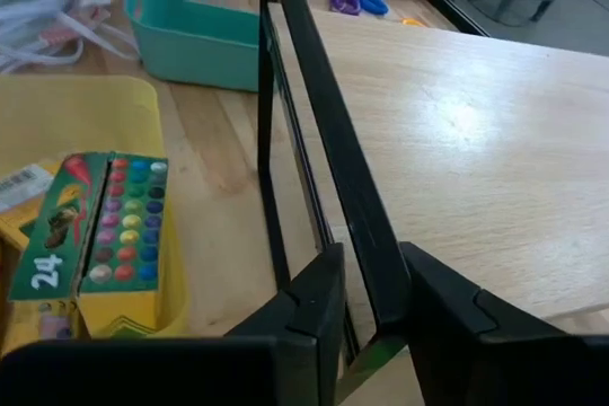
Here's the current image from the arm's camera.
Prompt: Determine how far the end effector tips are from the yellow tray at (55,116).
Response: It measures 26.4 cm.

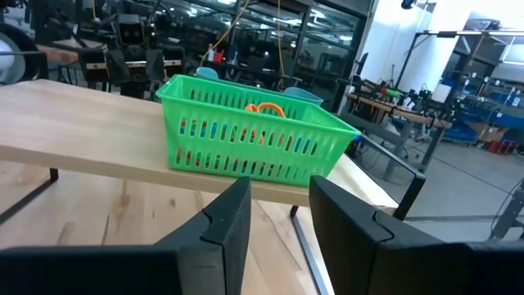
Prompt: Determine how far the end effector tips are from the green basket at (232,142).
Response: It measures 9.5 cm.

